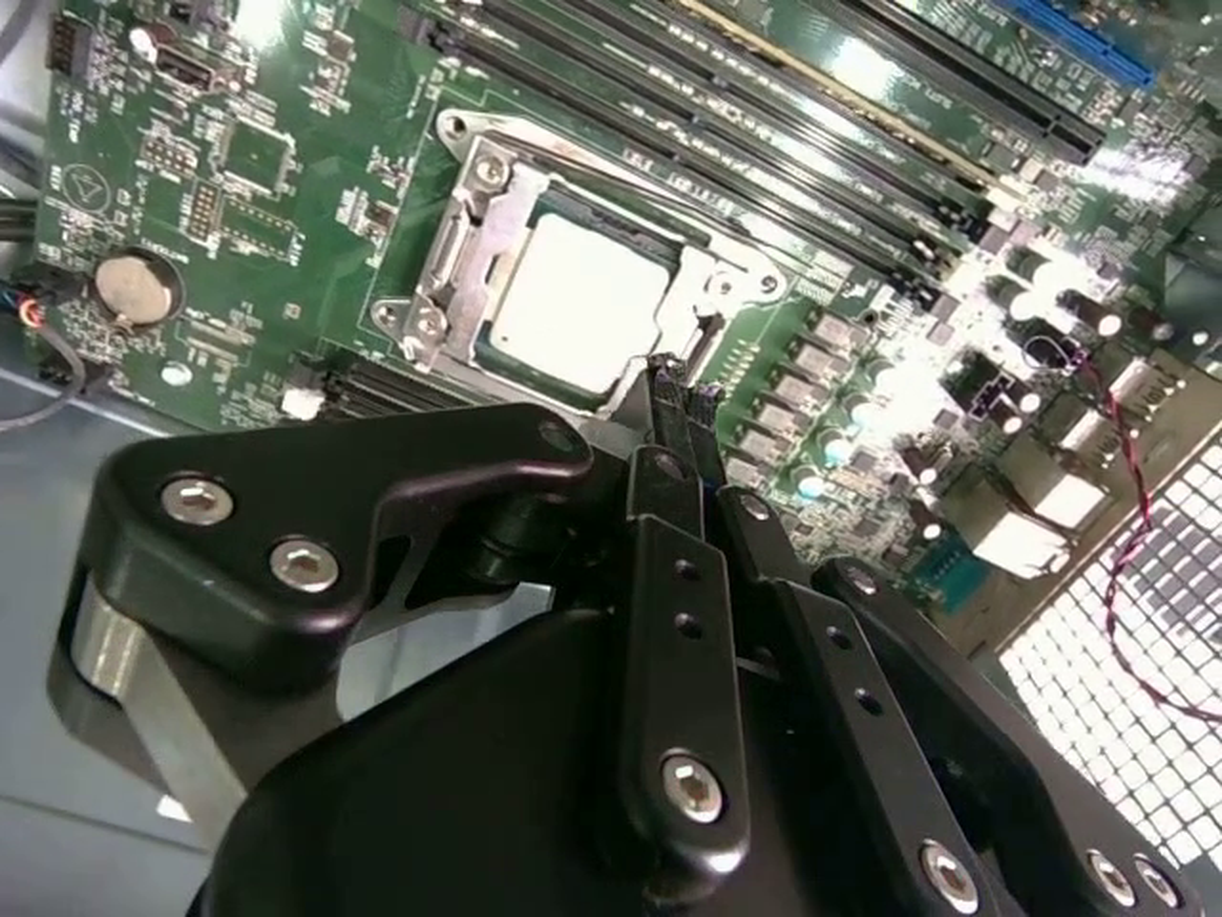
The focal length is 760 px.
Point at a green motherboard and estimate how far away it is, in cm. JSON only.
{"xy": [329, 209], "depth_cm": 20.4}
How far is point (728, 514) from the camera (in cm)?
12.3
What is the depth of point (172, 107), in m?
0.192
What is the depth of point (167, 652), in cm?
6.9
